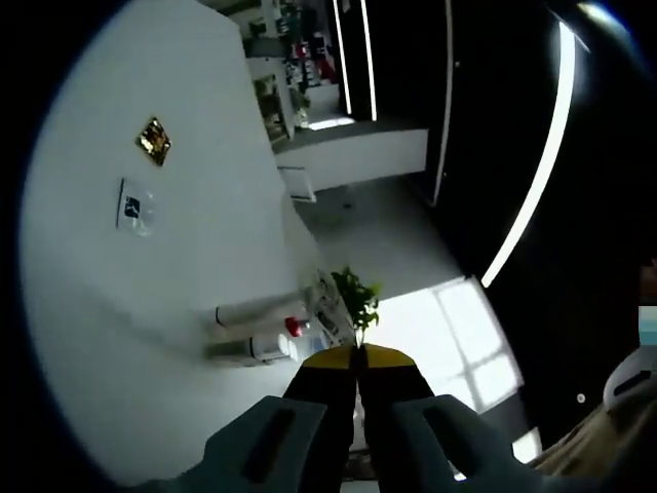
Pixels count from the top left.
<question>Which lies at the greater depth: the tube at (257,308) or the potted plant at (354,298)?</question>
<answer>The potted plant, I'd say.</answer>
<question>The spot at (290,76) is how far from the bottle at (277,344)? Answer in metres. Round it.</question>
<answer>About 5.2m.</answer>
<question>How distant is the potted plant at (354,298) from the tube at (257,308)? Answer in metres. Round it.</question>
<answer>They're about 0.9m apart.</answer>
